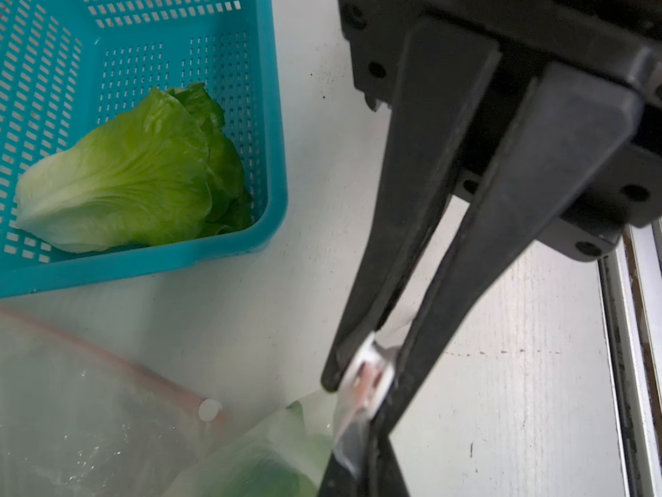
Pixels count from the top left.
- In order to align with the leafy cabbage seen at column 146, row 183, should the arm translate left or right?
- left
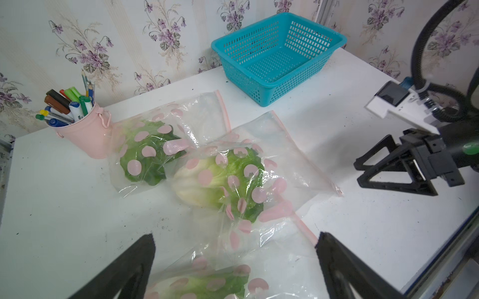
- In order to align with the pen cup seen at column 88, row 133, should the arm translate left or right?
- left
